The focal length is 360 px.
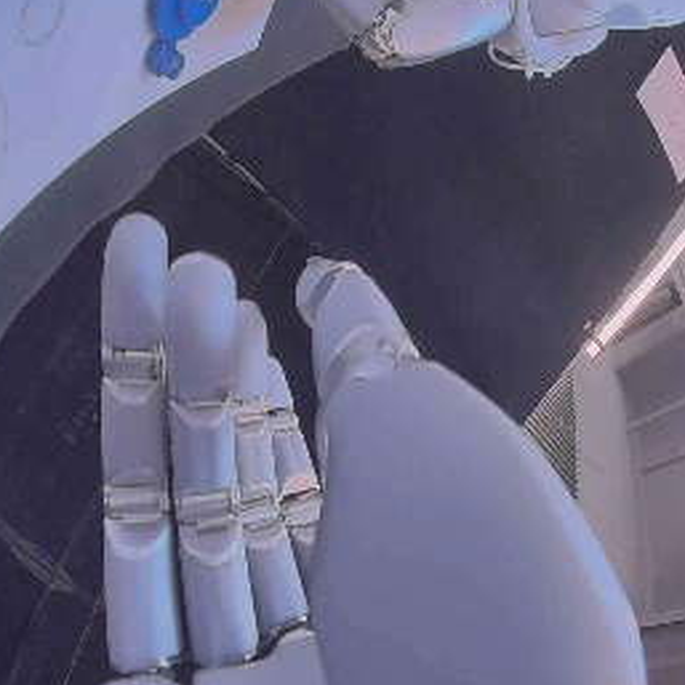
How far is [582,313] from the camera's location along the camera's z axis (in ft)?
3.184

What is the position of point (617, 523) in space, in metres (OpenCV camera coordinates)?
(1.829, 0.918, 1.802)

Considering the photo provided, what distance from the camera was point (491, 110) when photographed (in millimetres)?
836

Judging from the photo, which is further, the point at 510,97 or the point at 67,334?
the point at 510,97

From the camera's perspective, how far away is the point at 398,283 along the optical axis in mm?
1042

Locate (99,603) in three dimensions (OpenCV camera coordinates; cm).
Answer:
(-45.9, 35.9, 50.3)

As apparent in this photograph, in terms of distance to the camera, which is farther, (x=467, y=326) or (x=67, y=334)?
(x=467, y=326)

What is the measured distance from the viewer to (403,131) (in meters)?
0.872

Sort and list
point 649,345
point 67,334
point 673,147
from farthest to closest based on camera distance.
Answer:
point 649,345 → point 673,147 → point 67,334

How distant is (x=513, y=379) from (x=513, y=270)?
295 millimetres

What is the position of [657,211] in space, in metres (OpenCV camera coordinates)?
(0.961, -0.373, 0.835)

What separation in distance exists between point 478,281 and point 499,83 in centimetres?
44.8

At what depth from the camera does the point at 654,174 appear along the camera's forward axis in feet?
2.616

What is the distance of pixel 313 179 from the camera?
0.945 metres

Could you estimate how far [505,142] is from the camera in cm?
85.8

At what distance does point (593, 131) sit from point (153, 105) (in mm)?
1051

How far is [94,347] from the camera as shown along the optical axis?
650 millimetres

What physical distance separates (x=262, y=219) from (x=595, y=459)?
220.9 cm

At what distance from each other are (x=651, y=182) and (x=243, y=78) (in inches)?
44.74

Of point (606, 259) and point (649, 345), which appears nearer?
point (606, 259)

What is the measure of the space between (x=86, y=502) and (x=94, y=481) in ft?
0.118

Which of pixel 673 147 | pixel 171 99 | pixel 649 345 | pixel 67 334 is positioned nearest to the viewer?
pixel 171 99

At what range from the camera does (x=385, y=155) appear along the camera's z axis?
91.0 cm
